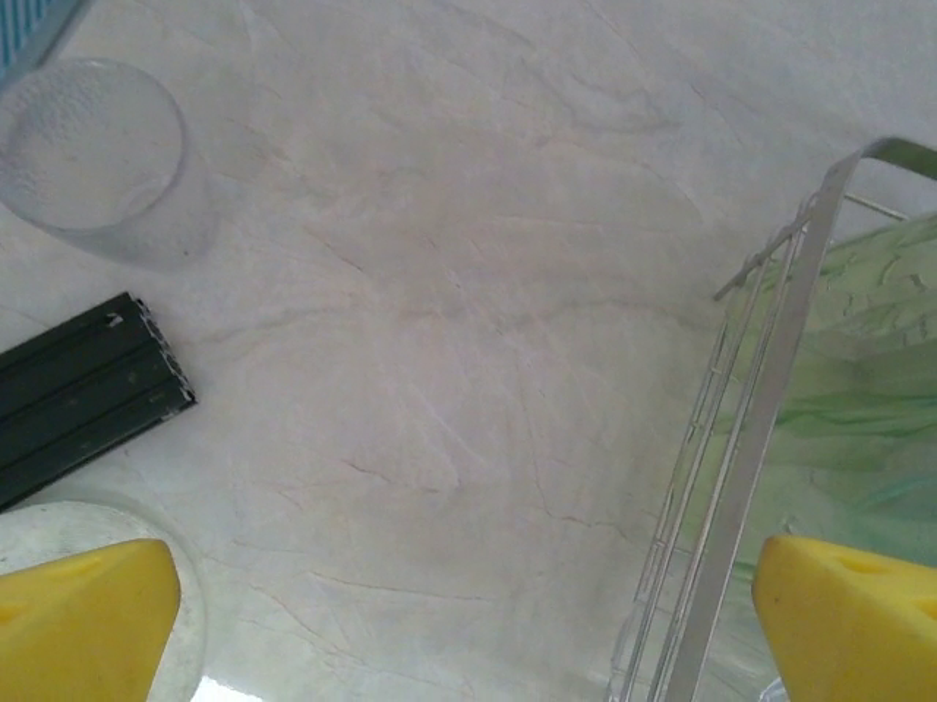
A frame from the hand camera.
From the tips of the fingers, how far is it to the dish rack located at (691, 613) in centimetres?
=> 13.4 centimetres
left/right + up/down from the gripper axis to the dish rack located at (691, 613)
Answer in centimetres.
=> right by 7.7 centimetres, then down by 8.9 centimetres
